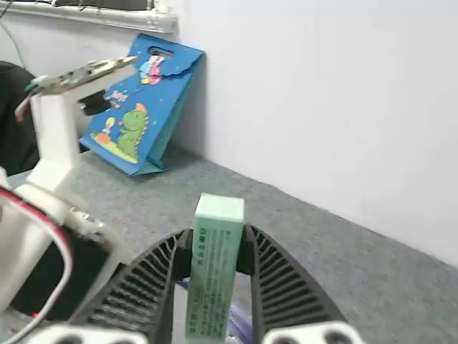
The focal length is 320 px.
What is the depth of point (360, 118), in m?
0.52
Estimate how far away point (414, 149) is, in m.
0.48
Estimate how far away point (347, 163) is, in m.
0.56
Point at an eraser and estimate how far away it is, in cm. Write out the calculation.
Pixel: (218, 223)
Edge pixels: (191, 267), (235, 272)
Apparent size = √((235 − 191)² + (272 − 267)²) = 44 px
Physical size ≈ 1.7 cm
Distance = focal length × physical size ÷ apparent size = 320 × 1.7 ÷ 44 = 12.4 cm
